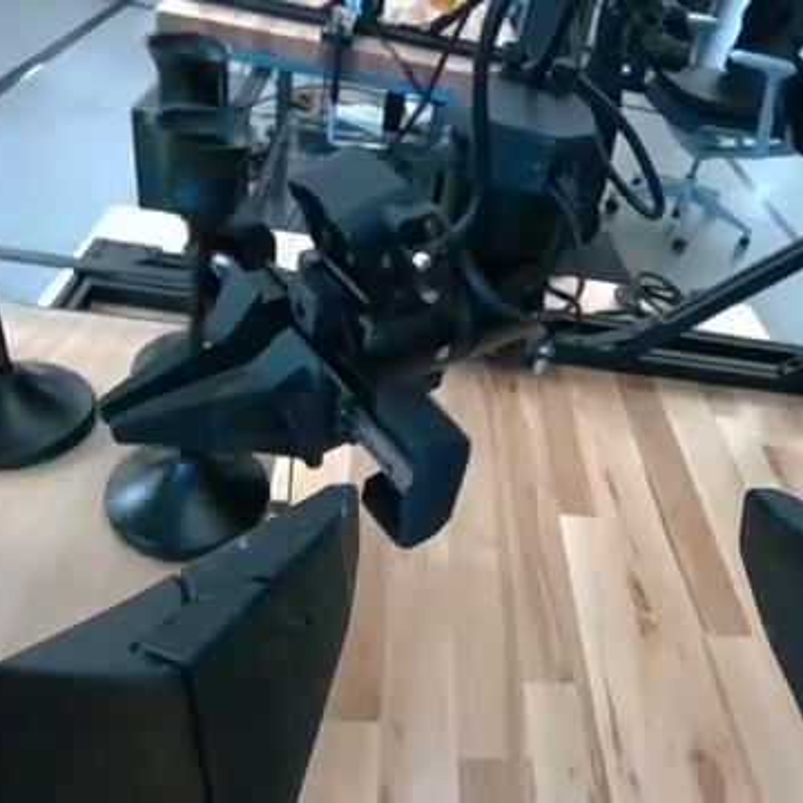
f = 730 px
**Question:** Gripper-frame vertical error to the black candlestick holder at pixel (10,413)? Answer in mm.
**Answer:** Down: 57 millimetres.

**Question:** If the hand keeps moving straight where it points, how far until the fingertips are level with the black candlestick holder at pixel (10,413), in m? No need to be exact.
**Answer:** 0.20 metres.

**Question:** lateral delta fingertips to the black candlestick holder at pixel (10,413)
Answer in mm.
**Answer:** Left: 226 millimetres.

